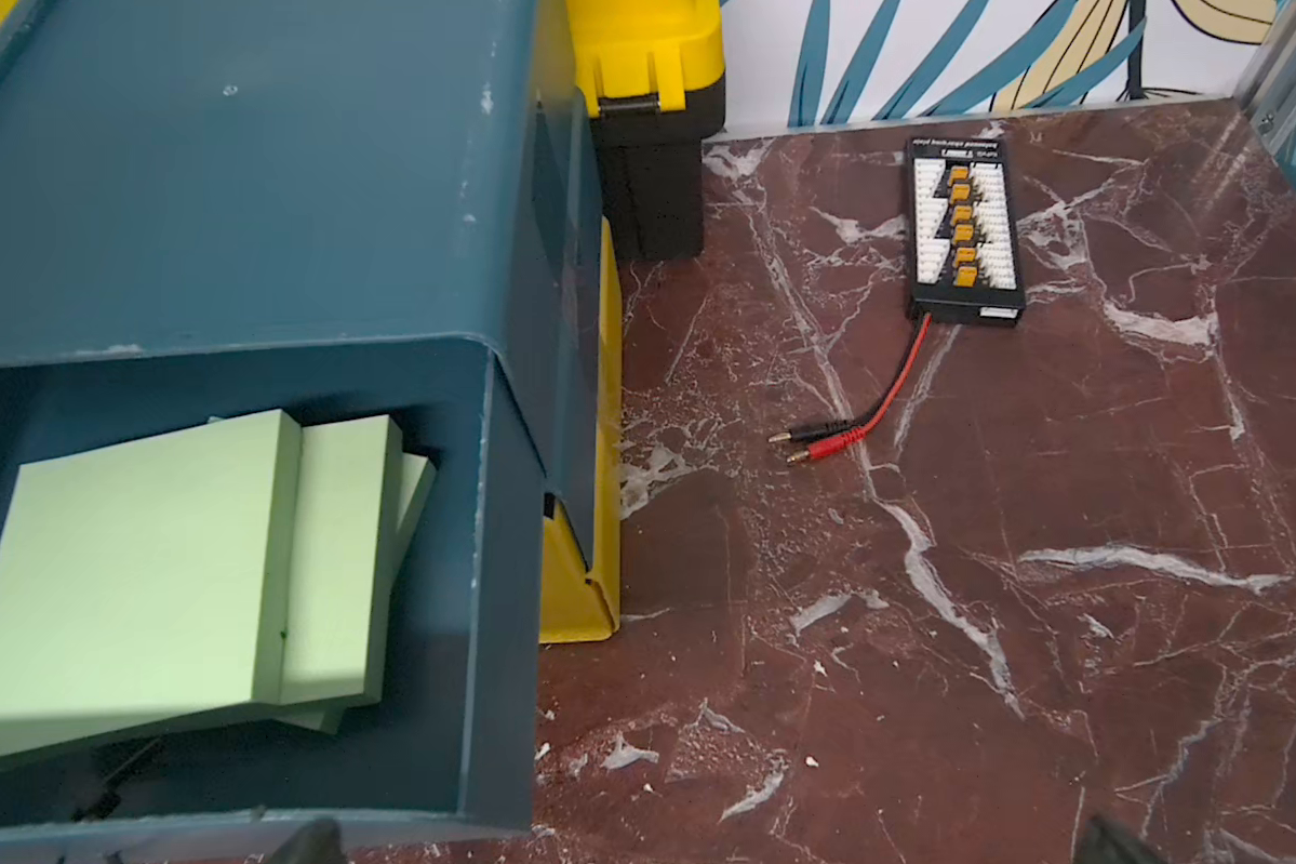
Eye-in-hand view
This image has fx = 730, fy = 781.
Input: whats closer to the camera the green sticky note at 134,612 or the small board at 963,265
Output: The closer one is the green sticky note.
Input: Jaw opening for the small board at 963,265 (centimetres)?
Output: I'd estimate 6.5 cm.
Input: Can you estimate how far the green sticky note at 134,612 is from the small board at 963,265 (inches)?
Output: About 16.9 in.
